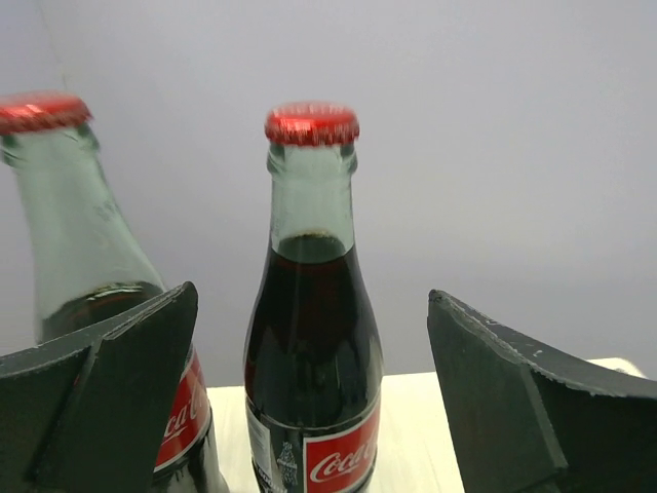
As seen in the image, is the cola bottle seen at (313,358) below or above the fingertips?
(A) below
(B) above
A

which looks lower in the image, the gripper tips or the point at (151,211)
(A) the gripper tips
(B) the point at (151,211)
A

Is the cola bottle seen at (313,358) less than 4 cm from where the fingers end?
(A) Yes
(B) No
A

